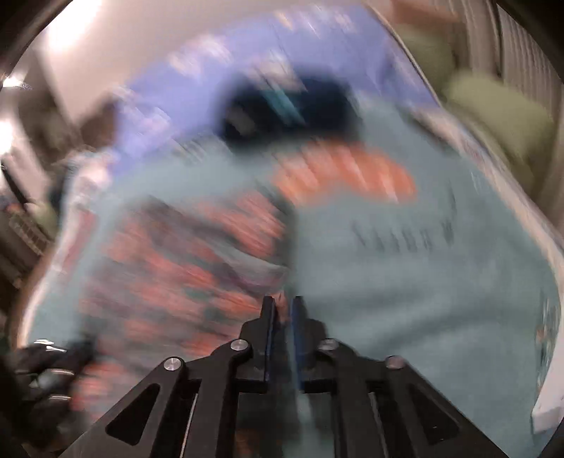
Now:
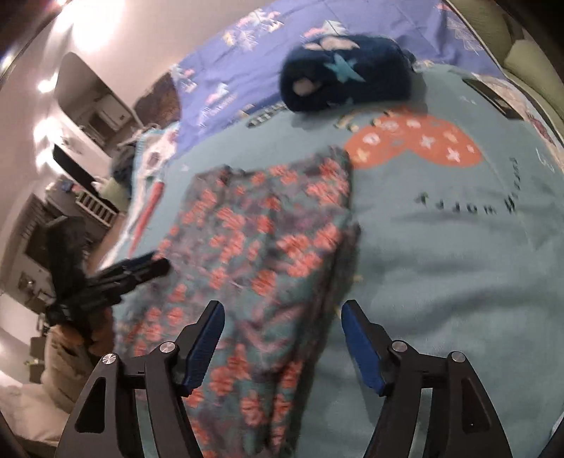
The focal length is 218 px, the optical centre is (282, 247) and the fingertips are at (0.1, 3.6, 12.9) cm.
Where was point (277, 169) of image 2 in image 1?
[210, 206]
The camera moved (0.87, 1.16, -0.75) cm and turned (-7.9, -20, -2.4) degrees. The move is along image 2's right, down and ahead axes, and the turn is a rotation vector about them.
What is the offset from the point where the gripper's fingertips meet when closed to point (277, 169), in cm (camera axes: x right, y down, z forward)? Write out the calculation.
Same point in image 1: (210, 206)
Lens distortion: too large to triangulate
Depth by eye ≈ 22.0 cm
Right of the camera ≈ -0.6 cm
Down from the camera ≈ -8.2 cm
Offset = (right, down, depth) - fingertips = (-0.6, -8.2, 22.0) - (0.1, 3.6, 12.9) = (-0.7, -11.8, 9.1) cm
Between the fingers? no
